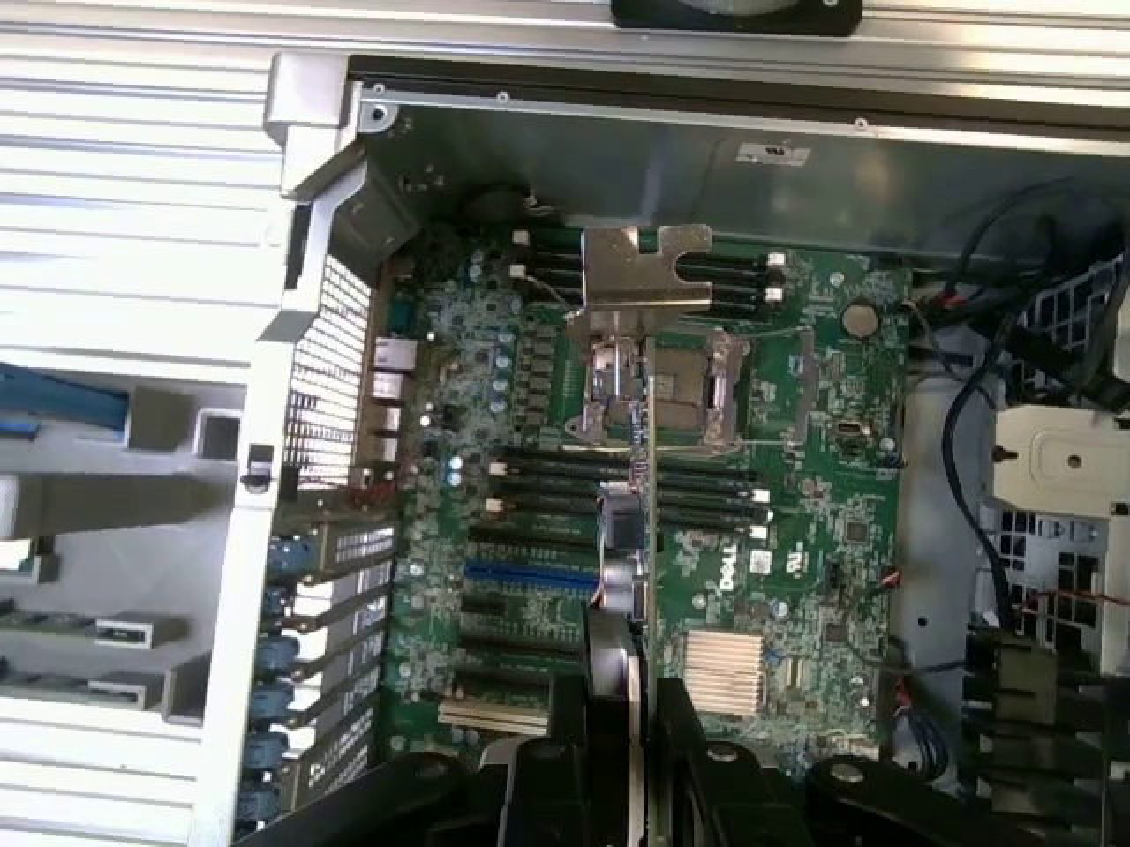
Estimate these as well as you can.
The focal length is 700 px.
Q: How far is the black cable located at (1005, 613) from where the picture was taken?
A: 36.3 centimetres.
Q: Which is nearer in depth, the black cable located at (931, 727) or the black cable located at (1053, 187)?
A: The black cable located at (1053, 187).
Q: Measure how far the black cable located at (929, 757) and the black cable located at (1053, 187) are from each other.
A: 29.1 centimetres.
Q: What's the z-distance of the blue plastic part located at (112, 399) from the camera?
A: 39.4 centimetres.
